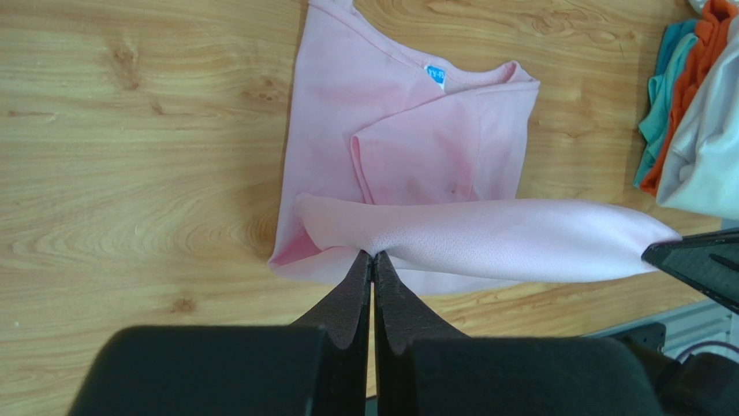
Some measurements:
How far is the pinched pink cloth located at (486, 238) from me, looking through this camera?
16.7 centimeters
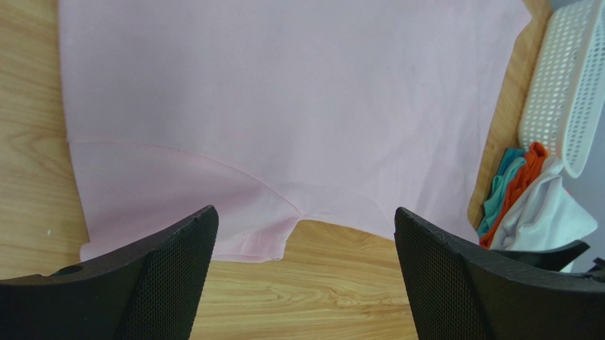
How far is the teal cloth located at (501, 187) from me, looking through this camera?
57.6 centimeters
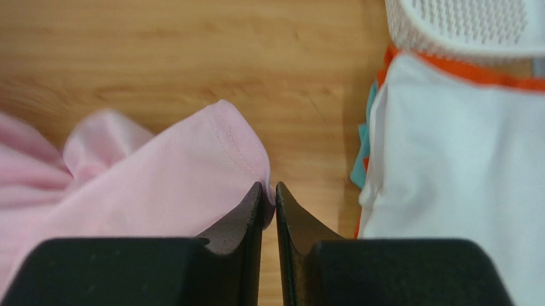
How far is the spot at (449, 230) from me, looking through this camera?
24.2 centimeters
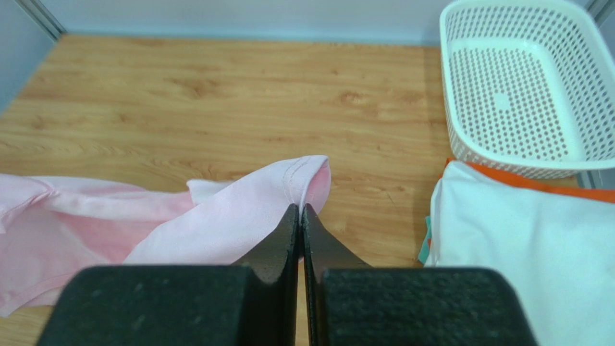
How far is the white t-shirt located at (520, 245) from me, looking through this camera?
34.6 centimeters
